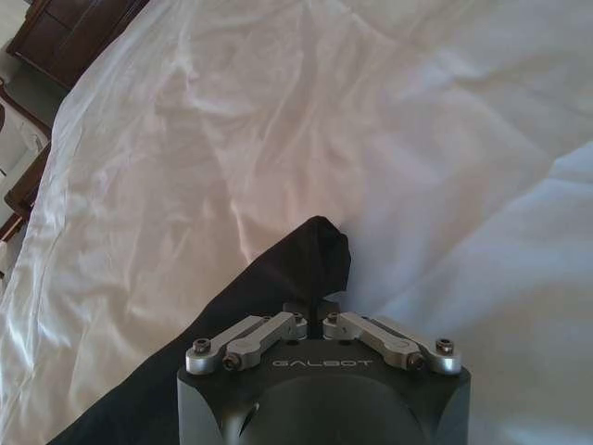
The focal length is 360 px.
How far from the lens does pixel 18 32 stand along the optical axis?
241.8cm

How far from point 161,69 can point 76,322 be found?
52.3 cm

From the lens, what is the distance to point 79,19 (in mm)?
2458

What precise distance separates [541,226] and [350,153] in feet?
0.481

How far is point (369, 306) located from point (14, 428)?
48.0 centimetres

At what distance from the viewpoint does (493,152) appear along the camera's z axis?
225 mm

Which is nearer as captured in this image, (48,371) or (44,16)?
(48,371)

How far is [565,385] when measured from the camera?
167 mm

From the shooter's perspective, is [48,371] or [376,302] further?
[48,371]

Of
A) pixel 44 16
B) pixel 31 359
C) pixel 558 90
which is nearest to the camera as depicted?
pixel 558 90

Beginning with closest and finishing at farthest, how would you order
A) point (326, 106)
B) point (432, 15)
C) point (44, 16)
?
point (432, 15) < point (326, 106) < point (44, 16)

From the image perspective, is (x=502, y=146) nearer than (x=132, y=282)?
Yes

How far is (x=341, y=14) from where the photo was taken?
0.435 m

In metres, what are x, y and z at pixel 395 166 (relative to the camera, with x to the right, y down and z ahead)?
(0.075, -0.044, 0.267)

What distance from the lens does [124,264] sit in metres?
0.500

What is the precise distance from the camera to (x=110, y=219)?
58.4cm

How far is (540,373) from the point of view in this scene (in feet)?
0.570

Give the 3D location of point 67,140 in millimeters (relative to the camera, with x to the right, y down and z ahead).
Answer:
(-659, -251, 1053)

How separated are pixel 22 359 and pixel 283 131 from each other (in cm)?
55.4

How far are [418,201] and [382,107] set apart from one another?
0.307ft

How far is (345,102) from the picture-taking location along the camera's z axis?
1.079 feet

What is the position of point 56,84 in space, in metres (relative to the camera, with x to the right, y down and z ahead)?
(-1.923, -1.151, 2.926)

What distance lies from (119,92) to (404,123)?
2.753 ft
